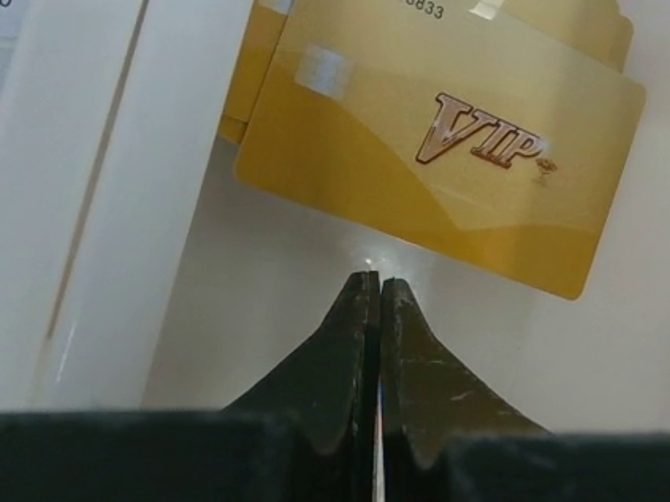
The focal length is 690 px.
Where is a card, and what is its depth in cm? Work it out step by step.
Position in the image: (442, 127)
Endpoints: (276, 50), (620, 173)
Span in pixels = √((620 - 276)² + (173 - 50)²) = 365 px
Actual span ≈ 7.8 cm
Distance = focal length × actual span / span in pixels = 690 × 7.8 / 365 = 14.7 cm
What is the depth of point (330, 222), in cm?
16.1
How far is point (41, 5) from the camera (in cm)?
7.4
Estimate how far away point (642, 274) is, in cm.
14.7
